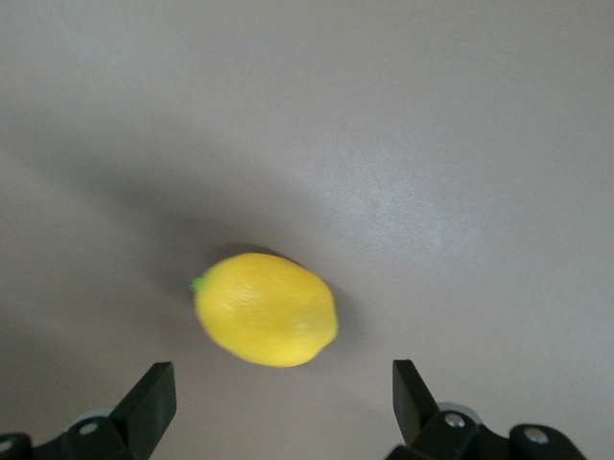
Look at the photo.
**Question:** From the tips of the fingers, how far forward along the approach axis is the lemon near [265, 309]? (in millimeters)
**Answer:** approx. 42 mm

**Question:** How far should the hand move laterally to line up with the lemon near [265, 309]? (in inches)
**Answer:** left by 0.5 in

